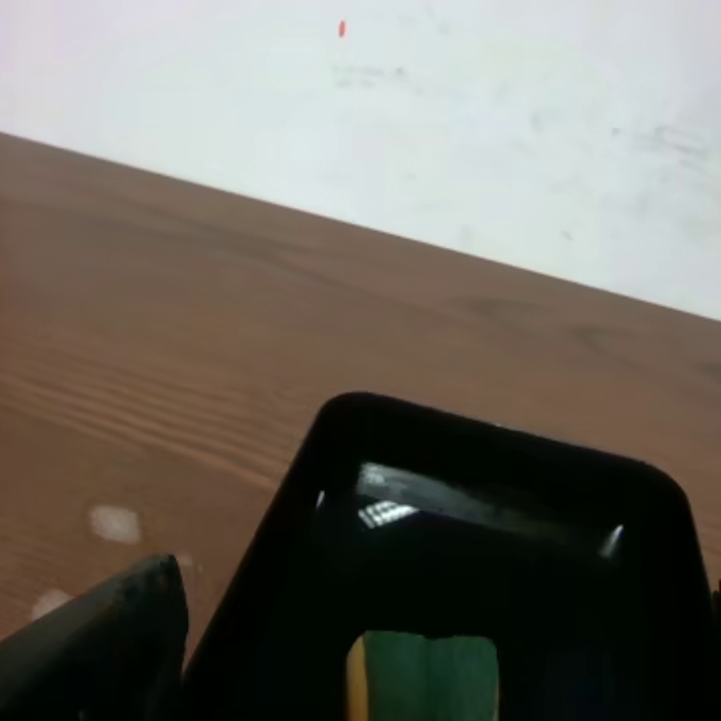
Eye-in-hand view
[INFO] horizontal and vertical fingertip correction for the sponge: Left 1 cm, then down 13 cm
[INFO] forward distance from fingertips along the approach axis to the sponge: 9 cm
